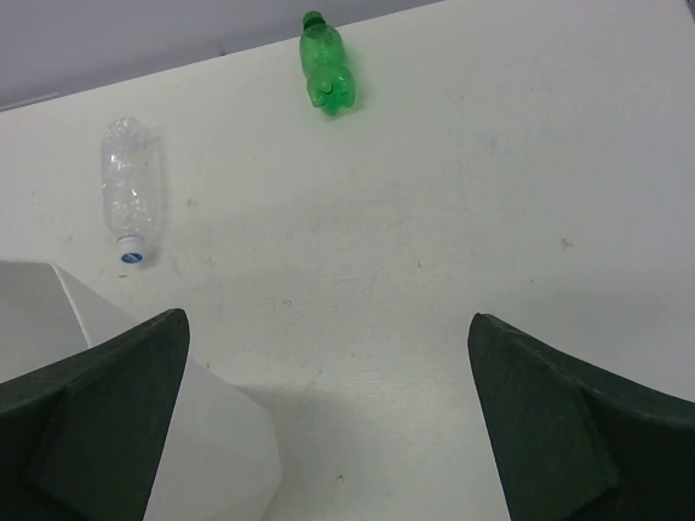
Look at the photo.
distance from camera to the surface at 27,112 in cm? roughly 79.9 cm
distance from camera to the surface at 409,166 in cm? roughly 55.4 cm
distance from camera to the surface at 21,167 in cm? roughly 74.5 cm
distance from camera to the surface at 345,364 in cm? roughly 48.1 cm
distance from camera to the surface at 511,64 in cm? roughly 57.4 cm
